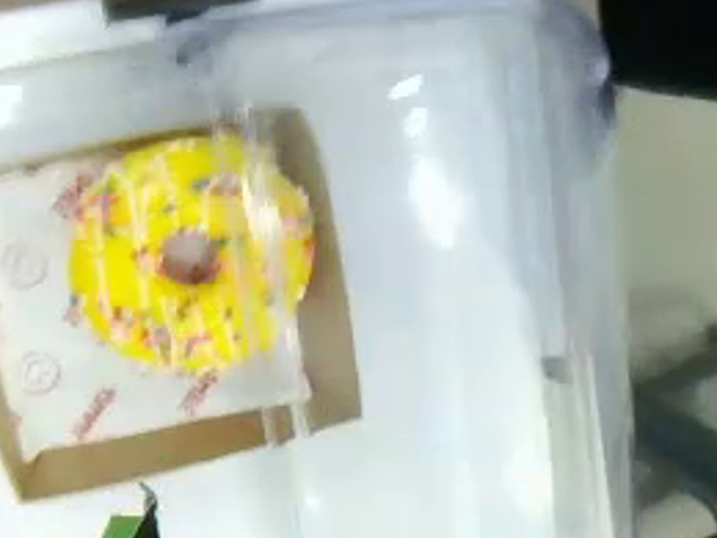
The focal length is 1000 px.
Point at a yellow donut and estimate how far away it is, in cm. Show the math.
Pixel: (183, 288)
Edges: (73, 253), (312, 253)
Span in the image = 312 - 73 = 239 px
True span: about 9.1 cm
Distance from the camera = focal length * true span / span in the image = 1000 * 9.1 / 239 = 38.1 cm
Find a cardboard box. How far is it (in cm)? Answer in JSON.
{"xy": [53, 473], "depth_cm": 37.5}
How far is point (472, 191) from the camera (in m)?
0.43
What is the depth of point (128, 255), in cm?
35.6
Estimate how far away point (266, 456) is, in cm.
42.6
